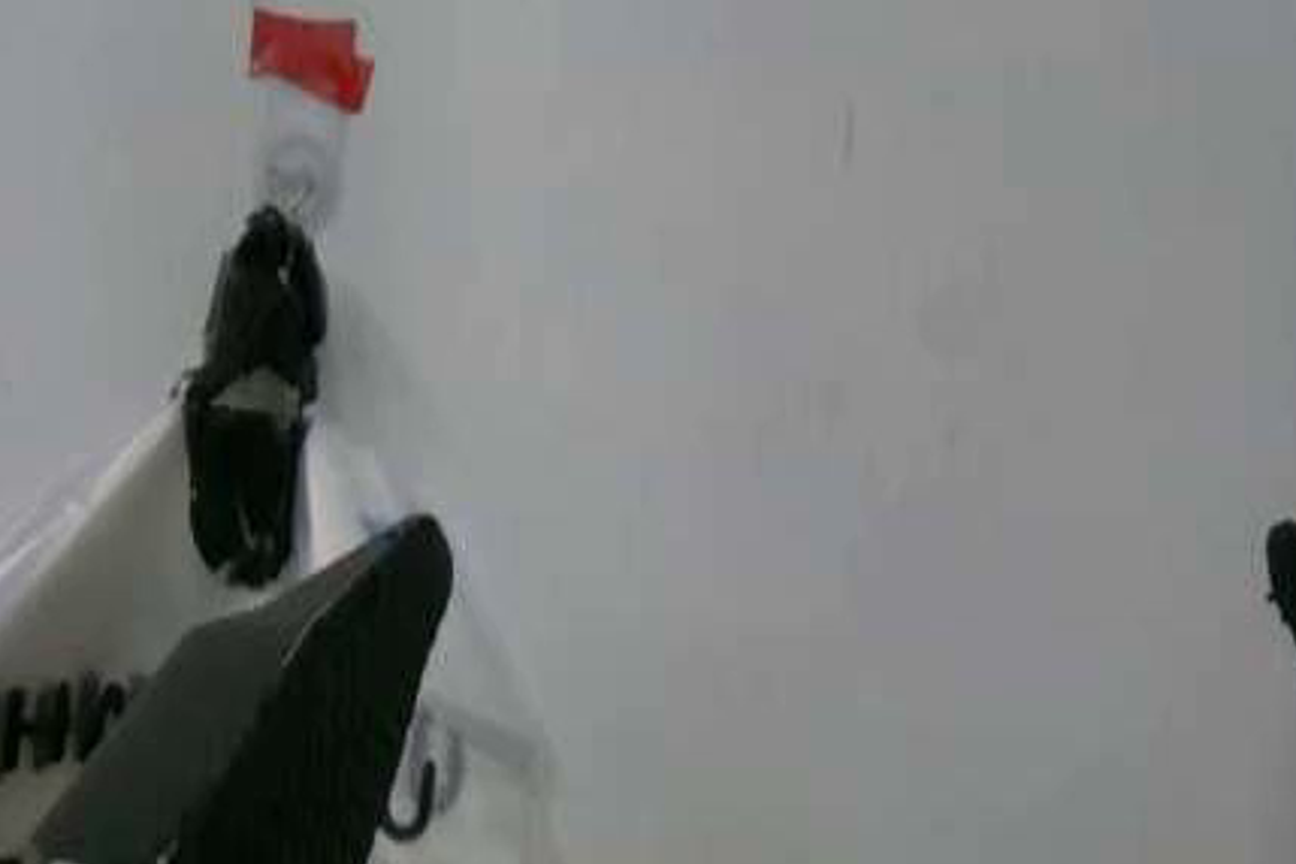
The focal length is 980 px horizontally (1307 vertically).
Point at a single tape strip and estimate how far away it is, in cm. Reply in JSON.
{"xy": [309, 55], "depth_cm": 47.0}
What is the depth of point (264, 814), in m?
0.081
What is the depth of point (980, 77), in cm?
47.6
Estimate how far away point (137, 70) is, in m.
0.469
